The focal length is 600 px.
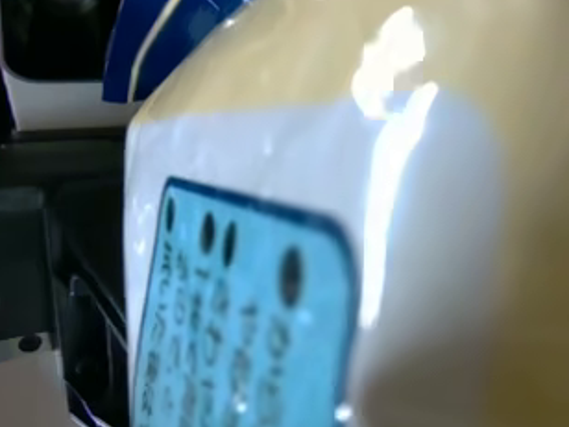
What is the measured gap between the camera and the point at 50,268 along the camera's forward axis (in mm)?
130

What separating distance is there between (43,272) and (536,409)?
11.6 cm

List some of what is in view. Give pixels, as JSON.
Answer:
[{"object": "light blue printed label", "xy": [244, 396]}]

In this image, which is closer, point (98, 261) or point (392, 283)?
point (392, 283)

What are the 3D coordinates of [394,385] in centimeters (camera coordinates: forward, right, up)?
(4.7, 0.9, -1.4)

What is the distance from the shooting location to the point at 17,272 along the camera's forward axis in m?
0.13

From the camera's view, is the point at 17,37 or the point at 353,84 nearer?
the point at 353,84

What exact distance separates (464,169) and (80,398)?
0.405ft

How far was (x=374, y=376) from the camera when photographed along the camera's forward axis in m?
0.05

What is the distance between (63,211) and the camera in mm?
118

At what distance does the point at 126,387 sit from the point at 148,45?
7.8 centimetres

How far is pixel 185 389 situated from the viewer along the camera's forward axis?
2.66 inches

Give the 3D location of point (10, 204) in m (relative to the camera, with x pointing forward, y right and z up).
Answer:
(0.121, -0.053, 0.002)

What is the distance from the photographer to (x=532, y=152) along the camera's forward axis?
0.04 meters

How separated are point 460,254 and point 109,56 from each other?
0.09 meters

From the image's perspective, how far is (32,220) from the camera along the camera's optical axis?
124 mm

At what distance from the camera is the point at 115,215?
120mm

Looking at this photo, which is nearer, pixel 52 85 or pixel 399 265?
pixel 399 265
